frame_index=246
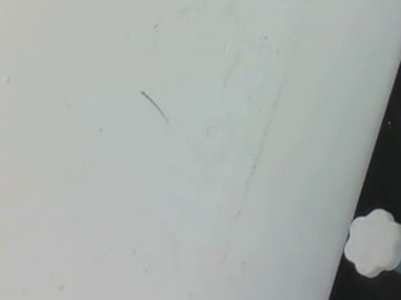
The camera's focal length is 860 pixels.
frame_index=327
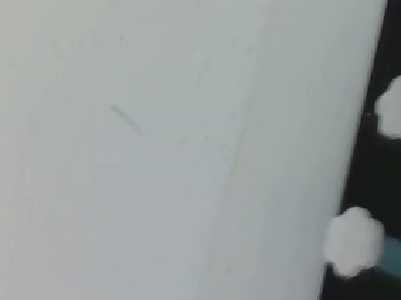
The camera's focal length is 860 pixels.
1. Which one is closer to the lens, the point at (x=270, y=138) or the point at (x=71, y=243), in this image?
the point at (x=71, y=243)
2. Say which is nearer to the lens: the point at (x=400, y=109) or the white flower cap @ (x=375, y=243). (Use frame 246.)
the white flower cap @ (x=375, y=243)
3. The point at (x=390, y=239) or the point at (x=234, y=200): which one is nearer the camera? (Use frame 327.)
the point at (x=390, y=239)
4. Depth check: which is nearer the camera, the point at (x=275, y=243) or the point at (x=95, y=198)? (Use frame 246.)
the point at (x=95, y=198)
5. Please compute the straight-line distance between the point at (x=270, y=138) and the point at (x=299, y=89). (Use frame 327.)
1.7 inches
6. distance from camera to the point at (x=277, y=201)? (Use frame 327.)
22.3 inches
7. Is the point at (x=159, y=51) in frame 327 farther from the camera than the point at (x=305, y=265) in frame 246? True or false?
false
